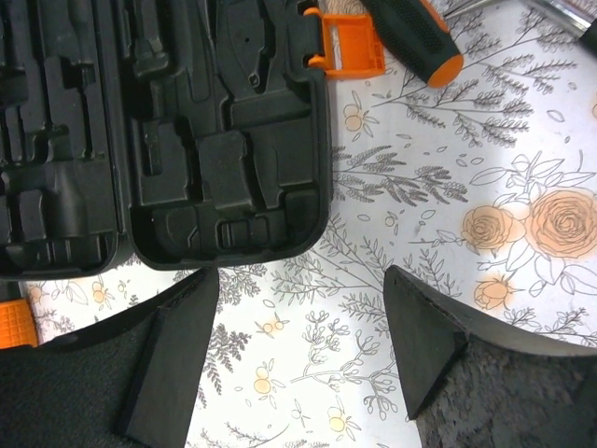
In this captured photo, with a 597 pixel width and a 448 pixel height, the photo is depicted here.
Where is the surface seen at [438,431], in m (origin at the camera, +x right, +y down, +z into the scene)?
(0.034, 0.051, 0.090)

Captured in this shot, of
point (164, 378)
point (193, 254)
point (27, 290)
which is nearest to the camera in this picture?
point (164, 378)

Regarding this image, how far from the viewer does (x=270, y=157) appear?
22.9 centimetres

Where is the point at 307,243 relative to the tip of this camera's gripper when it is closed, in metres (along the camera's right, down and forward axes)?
(0.004, -0.010, 0.062)

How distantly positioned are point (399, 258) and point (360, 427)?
118mm

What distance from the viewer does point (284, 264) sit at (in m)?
0.253

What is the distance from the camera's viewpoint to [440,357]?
87 millimetres

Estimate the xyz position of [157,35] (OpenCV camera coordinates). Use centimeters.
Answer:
(-9.7, -12.9, 24.2)

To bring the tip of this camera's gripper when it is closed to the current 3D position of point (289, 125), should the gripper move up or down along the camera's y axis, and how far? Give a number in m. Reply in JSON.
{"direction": "up", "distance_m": 0.080}

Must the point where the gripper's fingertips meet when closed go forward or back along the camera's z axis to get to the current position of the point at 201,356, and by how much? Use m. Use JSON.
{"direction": "back", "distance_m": 0.021}

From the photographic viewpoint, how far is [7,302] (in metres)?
0.302

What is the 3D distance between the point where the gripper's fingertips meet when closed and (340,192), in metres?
0.103

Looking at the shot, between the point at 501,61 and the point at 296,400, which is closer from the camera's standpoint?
the point at 501,61

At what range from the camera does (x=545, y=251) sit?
208 mm

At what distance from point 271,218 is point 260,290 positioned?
5.6 cm

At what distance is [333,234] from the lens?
0.795ft

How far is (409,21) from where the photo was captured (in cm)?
19.3

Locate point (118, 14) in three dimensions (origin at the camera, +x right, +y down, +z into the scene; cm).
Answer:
(-12.5, -14.6, 24.7)

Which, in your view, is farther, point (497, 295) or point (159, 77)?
point (159, 77)

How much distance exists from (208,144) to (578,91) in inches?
8.55

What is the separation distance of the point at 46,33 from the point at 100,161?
0.113 m

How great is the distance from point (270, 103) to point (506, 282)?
0.602ft

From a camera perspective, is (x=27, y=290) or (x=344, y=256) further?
(x=27, y=290)

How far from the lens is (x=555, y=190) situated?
0.206 m

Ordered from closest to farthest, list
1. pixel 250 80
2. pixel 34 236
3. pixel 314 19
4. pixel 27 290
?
pixel 314 19 < pixel 250 80 < pixel 34 236 < pixel 27 290

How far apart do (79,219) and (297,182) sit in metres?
0.183

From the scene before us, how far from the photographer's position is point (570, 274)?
8.09 inches
